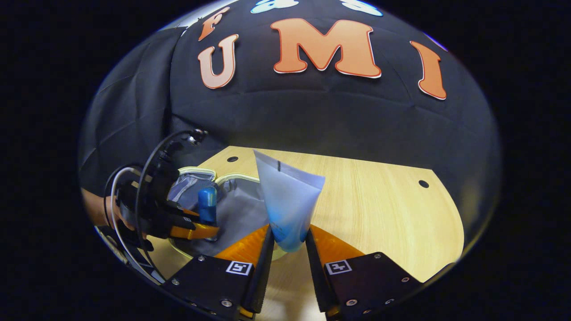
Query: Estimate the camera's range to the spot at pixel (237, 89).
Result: That's 19.0 inches.
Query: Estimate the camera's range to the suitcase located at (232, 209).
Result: That's 14.0 inches.
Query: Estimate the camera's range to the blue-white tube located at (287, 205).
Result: That's 3.5 inches.
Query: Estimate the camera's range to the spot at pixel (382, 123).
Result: That's 16.0 inches.
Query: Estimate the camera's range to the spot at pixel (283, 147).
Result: That's 24.6 inches.
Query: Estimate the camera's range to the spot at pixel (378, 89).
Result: That's 13.1 inches.
